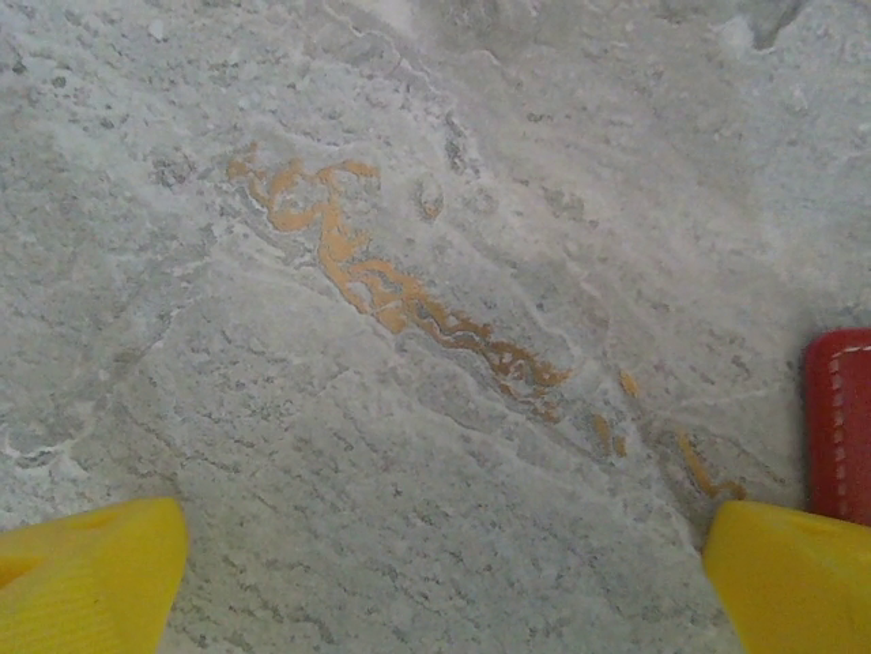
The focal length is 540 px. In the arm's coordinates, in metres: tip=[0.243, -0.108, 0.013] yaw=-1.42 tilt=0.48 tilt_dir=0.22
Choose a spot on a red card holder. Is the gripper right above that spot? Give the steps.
Red card holder: pixel (839, 354)
Spot straight below the gripper: (450, 525)
Gap right in the picture ≈ 0.065 m
Gap up in the picture ≈ 0.030 m
Picture right, in the arm's axes = (cos(yaw), sin(yaw)) = (cos(-1.42), sin(-1.42)) = (0.150, -0.989)
Picture up, in the arm's axes = (-sin(yaw), cos(yaw)) = (0.989, 0.150)
Move = gap right * picture right + gap up * picture up = 0.065 * (0.150, -0.989) + 0.030 * (0.989, 0.150) = (0.039, -0.060) m
Target = tip + move = (0.243, -0.108) + (0.039, -0.060) = (0.282, -0.168) m
Distance to move = sqrt(0.039^2 + (-0.060)^2) = 0.072 m
Lined up (within 0.02 m)? 0.072 >= 0.02, so no
